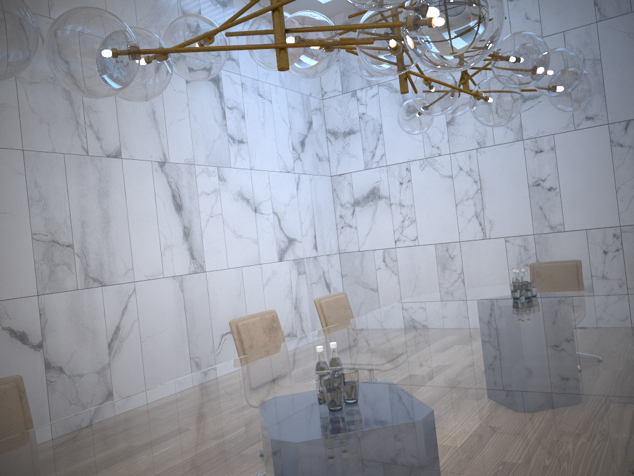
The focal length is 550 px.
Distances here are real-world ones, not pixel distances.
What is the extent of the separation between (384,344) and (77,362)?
321 cm

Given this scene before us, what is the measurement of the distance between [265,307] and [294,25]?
207 inches

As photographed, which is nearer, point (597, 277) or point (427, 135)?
point (597, 277)

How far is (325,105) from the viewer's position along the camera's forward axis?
29.1 ft

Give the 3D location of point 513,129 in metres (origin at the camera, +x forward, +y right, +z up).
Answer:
(7.28, 2.61, 1.43)

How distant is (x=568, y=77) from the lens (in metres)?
3.13

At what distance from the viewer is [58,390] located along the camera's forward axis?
4.76m

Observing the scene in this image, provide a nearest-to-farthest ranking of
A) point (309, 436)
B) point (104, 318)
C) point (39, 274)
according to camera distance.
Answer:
point (309, 436) → point (39, 274) → point (104, 318)

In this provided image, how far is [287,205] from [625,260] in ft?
14.4

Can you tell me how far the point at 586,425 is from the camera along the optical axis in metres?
1.54

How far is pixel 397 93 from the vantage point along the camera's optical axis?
8169 millimetres

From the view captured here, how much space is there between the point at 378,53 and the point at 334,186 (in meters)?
6.73

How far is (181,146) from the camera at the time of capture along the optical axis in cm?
623

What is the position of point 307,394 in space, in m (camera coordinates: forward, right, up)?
(2.18, -0.04, -0.62)

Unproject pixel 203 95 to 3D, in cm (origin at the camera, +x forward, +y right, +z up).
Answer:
(661, -137, 172)

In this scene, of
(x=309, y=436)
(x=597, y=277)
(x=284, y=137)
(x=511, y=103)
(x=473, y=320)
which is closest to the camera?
(x=309, y=436)

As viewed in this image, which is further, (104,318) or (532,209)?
(532,209)

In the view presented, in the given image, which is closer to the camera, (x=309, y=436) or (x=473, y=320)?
(x=309, y=436)

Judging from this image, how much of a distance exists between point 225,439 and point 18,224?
3.69 m

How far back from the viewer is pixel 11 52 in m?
1.54

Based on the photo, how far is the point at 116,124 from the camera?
5521 mm

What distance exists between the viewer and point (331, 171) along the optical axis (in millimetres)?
8870

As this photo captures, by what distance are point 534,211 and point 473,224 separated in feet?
2.72
